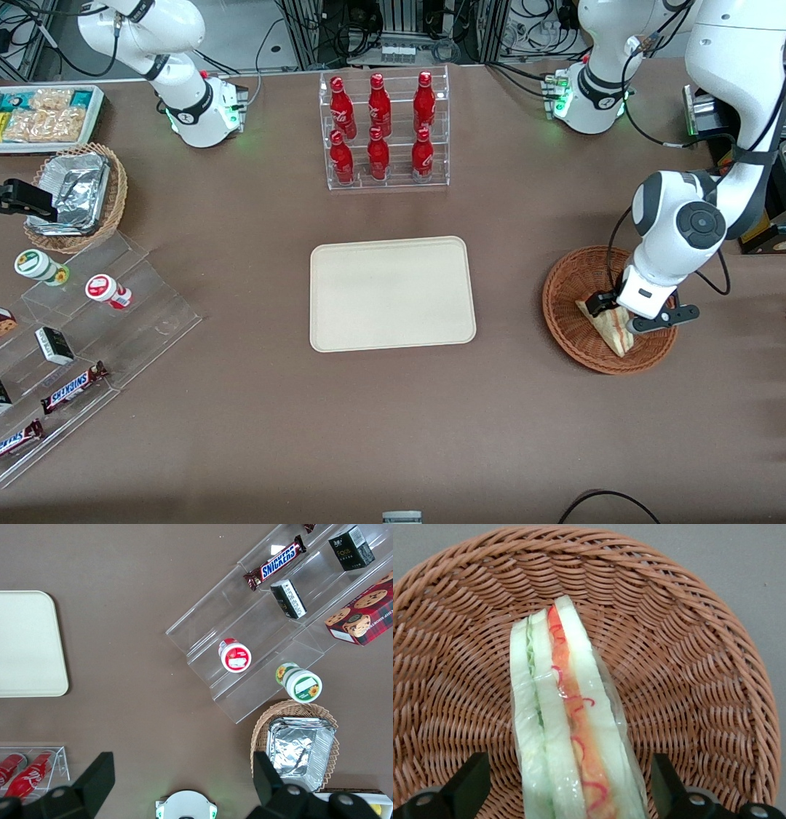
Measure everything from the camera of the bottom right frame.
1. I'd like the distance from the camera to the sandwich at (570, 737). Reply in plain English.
Maybe 13.6cm.
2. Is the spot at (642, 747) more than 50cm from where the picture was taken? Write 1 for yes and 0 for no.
0
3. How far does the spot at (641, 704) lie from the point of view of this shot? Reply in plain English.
Roughly 22.7cm.
